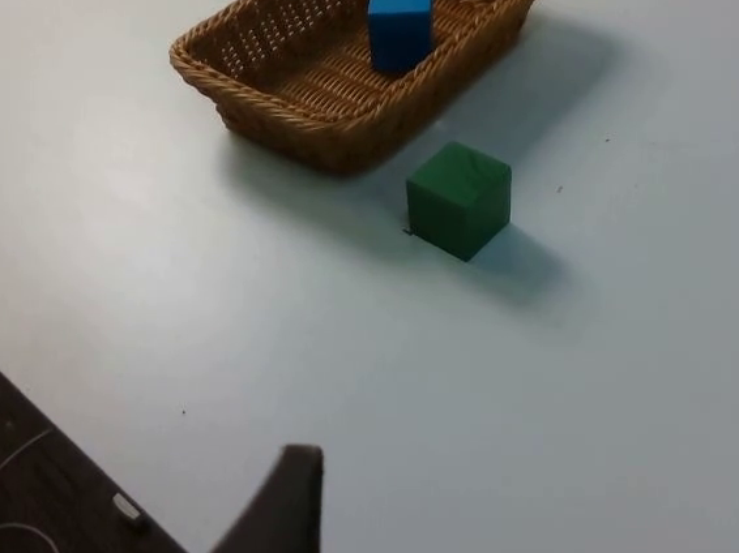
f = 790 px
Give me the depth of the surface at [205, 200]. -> ~23.6 inches
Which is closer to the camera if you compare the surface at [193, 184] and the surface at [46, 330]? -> The surface at [46, 330]
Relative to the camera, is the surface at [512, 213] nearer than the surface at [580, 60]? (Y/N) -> Y
